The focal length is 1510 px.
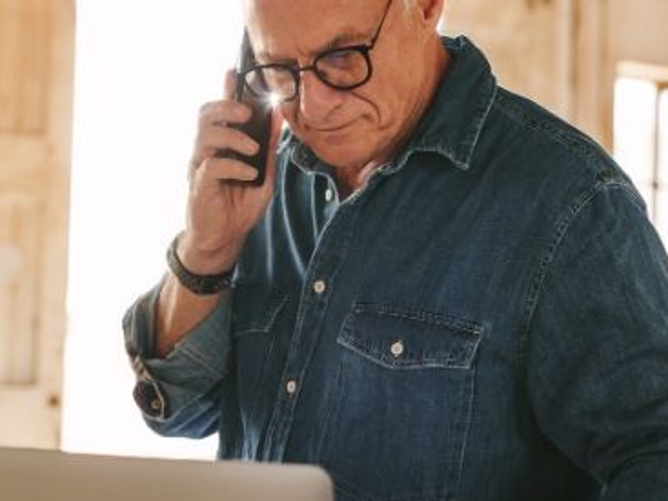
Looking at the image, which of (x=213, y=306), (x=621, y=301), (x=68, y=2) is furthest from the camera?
(x=68, y=2)

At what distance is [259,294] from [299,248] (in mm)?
78

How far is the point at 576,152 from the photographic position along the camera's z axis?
5.59ft

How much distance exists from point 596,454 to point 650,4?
247 inches

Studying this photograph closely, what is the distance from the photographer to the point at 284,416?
1812mm

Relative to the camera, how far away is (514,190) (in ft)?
5.63

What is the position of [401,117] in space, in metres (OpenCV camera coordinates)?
(0.08, -0.16, 1.80)

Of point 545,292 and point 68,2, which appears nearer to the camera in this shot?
point 545,292

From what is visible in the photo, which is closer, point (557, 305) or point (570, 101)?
point (557, 305)

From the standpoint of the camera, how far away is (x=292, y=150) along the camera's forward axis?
1955 millimetres

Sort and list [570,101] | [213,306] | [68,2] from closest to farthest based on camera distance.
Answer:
[213,306] < [68,2] < [570,101]

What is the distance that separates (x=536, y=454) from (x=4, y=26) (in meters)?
4.47

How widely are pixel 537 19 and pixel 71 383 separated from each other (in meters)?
2.78

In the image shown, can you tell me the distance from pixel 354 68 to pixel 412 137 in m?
0.13

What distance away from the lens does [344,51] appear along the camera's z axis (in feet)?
5.63

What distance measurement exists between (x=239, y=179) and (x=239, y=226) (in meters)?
0.06

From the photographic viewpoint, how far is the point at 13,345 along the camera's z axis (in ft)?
18.8

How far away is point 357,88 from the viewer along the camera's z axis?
5.70 feet

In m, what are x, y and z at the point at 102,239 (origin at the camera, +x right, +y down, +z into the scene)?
(-0.96, -0.05, 6.24)

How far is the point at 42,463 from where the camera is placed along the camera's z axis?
1309 millimetres

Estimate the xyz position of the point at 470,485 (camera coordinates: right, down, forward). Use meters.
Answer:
(0.15, 0.26, 1.68)

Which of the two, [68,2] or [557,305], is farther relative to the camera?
[68,2]

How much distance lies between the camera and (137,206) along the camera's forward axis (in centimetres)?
634
